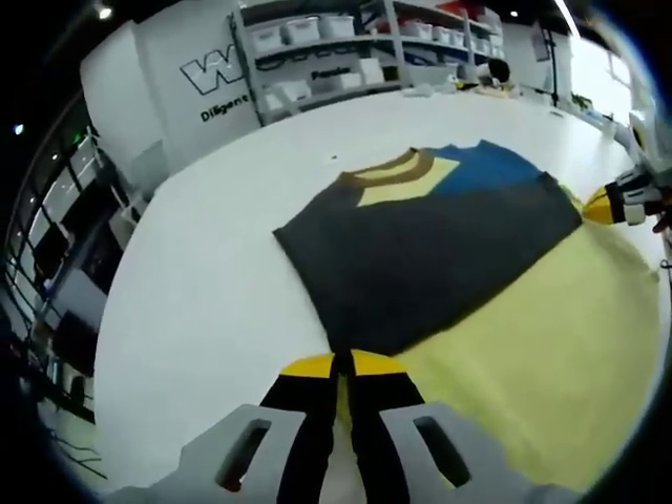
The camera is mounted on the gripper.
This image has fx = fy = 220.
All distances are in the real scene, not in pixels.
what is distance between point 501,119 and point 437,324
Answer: 63.0cm
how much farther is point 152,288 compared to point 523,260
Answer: 8.1cm
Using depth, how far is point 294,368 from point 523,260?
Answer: 17.6cm
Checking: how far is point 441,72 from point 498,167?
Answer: 120.9cm
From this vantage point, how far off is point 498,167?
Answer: 22.6cm
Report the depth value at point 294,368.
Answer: 8.8cm
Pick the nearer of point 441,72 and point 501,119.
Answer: point 501,119
